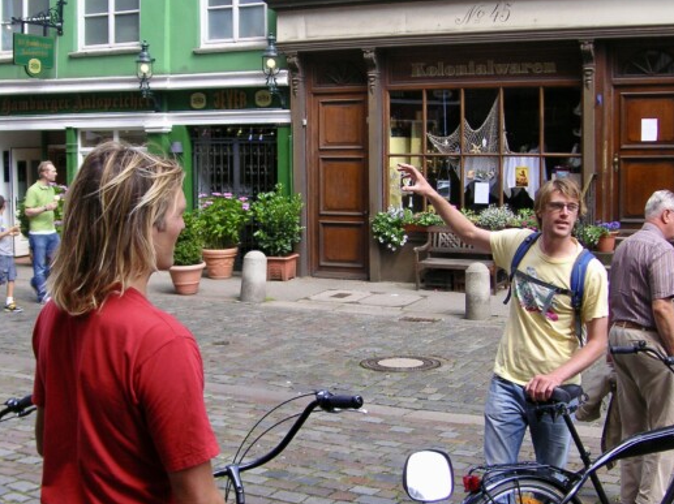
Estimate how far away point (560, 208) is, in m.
4.370
